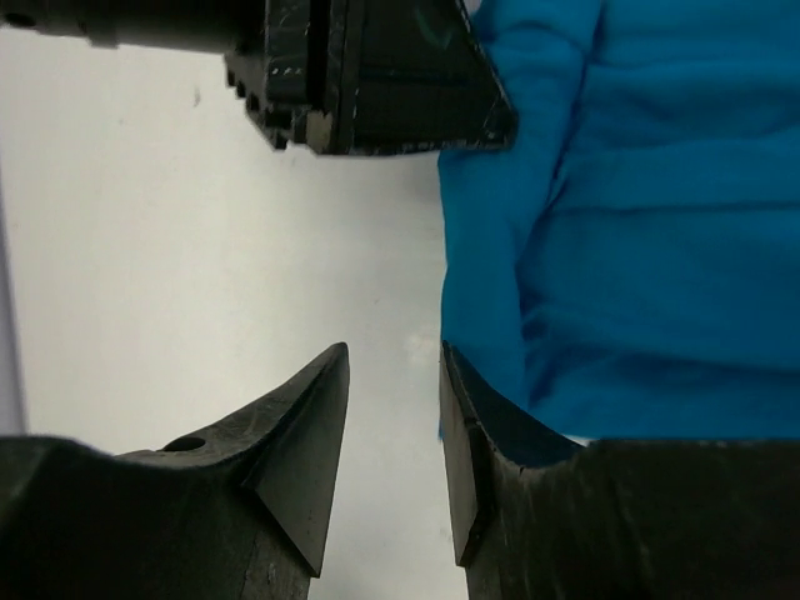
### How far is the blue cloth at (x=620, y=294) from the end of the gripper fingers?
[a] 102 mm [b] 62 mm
[a]

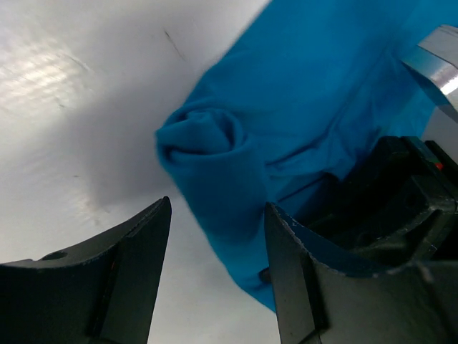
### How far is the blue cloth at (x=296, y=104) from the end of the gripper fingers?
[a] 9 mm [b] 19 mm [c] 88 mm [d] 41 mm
[c]

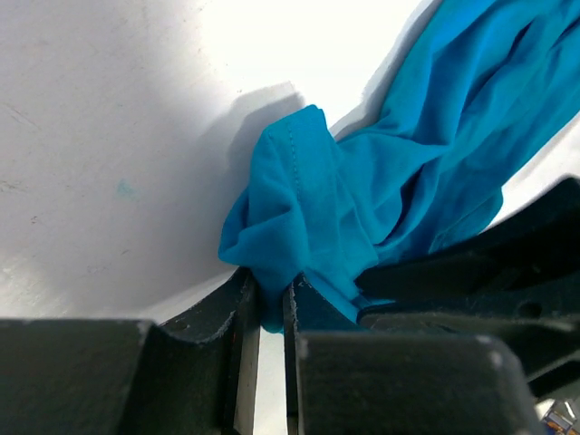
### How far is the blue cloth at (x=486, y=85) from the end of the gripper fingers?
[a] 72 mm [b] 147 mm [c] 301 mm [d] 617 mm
[b]

